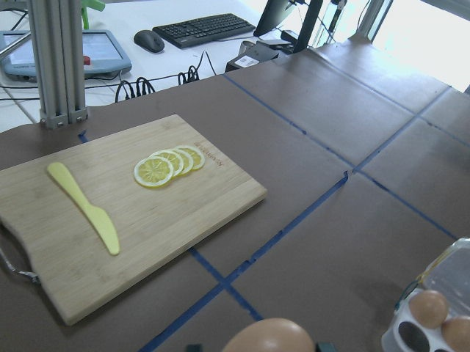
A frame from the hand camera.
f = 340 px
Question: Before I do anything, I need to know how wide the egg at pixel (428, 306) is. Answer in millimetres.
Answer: 47 mm

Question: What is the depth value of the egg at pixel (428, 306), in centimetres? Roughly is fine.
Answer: 42 cm

